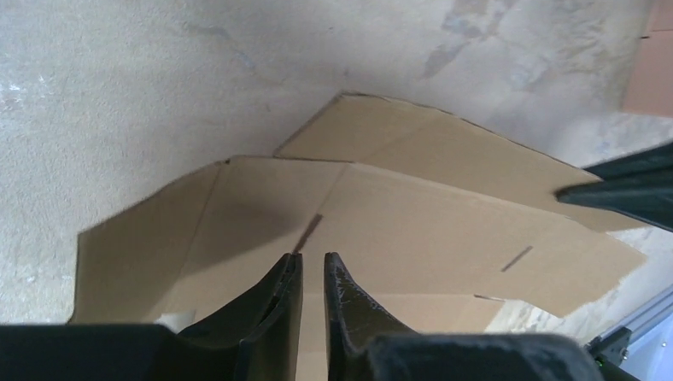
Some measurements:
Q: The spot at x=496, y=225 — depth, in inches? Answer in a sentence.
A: The distance between the camera and the spot at x=496, y=225 comes out to 8.7 inches.
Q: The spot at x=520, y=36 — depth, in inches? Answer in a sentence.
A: The distance between the camera and the spot at x=520, y=36 comes out to 9.7 inches.
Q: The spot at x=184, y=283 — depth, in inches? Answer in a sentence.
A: The distance between the camera and the spot at x=184, y=283 comes out to 6.6 inches.
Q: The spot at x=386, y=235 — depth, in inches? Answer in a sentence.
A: The distance between the camera and the spot at x=386, y=235 comes out to 8.1 inches.
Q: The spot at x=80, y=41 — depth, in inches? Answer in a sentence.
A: The distance between the camera and the spot at x=80, y=41 comes out to 5.2 inches.
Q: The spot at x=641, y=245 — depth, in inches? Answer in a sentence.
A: The distance between the camera and the spot at x=641, y=245 comes out to 18.8 inches.
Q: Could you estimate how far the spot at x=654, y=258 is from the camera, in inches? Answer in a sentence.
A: From where the picture was taken, the spot at x=654, y=258 is about 20.5 inches away.
